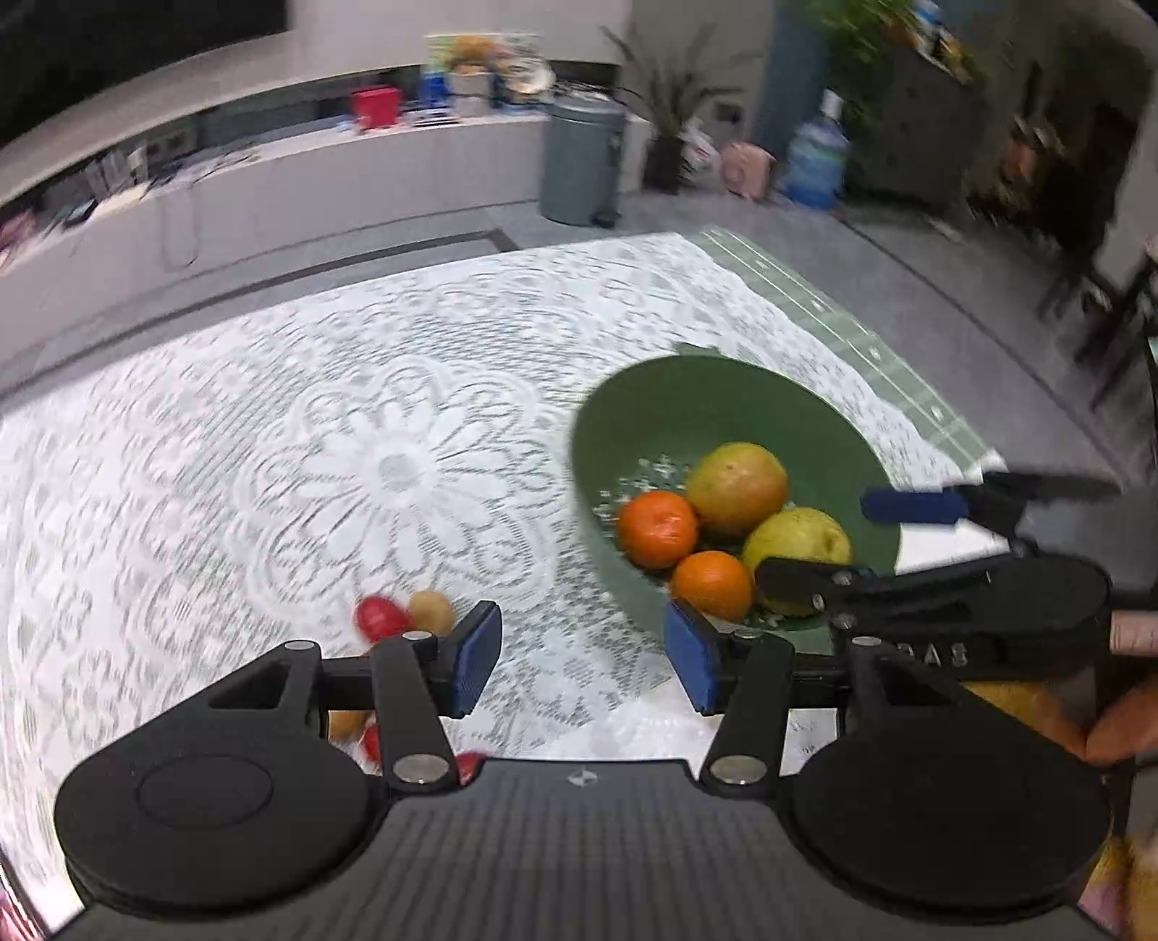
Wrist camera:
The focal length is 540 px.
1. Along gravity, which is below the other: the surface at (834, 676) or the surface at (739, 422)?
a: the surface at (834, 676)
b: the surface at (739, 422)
b: the surface at (739, 422)
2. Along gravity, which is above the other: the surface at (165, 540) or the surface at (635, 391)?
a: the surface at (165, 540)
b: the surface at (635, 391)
b: the surface at (635, 391)
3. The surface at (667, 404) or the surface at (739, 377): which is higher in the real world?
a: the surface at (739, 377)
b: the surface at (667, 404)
a: the surface at (739, 377)
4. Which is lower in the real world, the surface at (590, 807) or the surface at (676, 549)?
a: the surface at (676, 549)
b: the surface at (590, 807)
a: the surface at (676, 549)
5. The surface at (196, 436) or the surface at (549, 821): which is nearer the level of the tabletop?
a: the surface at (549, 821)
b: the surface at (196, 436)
b: the surface at (196, 436)
